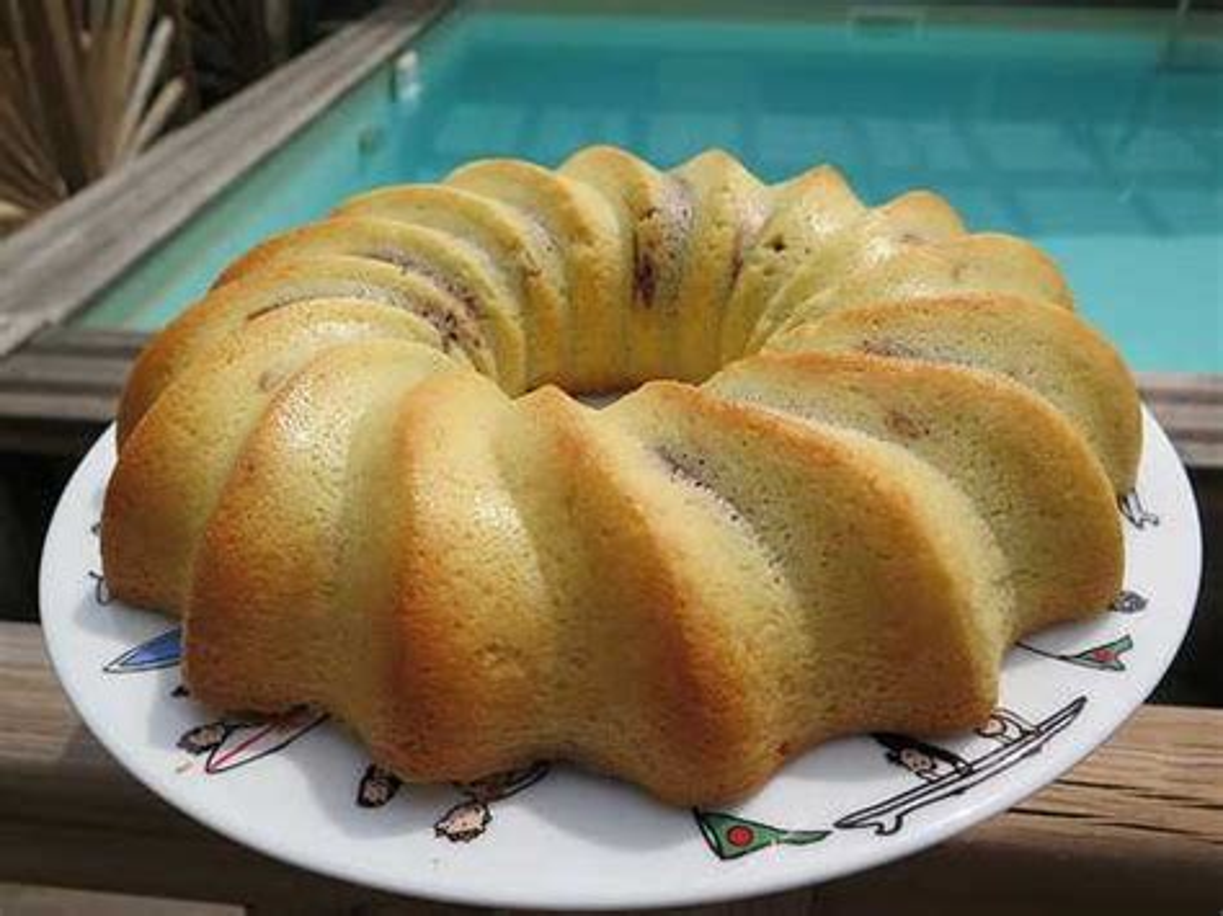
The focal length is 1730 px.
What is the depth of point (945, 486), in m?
0.40
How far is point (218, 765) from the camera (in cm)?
35.7
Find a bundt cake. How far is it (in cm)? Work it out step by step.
Location: (651, 512)
Edges: (109, 488), (1139, 450)
Apparent size = √((1139 − 109)² + (488 − 450)²) = 1031 px
Actual size ≈ 23.5 cm
Distance = focal length × actual size / apparent size = 1730 × 23.5 / 1031 = 39.4 cm
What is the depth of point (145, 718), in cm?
36.7
